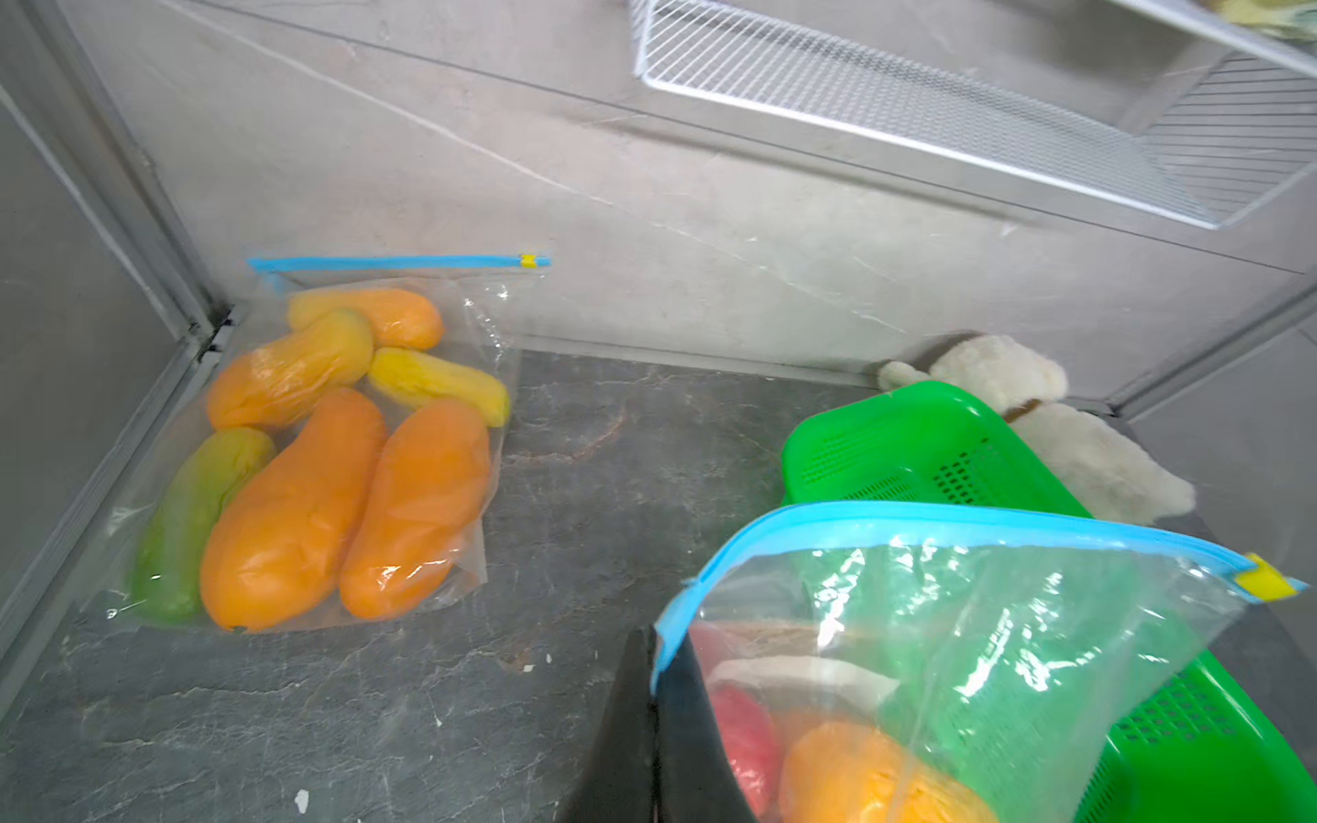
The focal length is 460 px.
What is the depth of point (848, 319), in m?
0.54
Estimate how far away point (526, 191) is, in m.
0.39
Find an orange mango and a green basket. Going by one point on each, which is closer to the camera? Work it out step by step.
Orange mango: pixel (276, 546), depth ≈ 25.4 cm
Green basket: pixel (1200, 761), depth ≈ 31.2 cm
Comparison: 25.4 < 31.2
Closer: orange mango
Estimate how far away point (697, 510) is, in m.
0.42
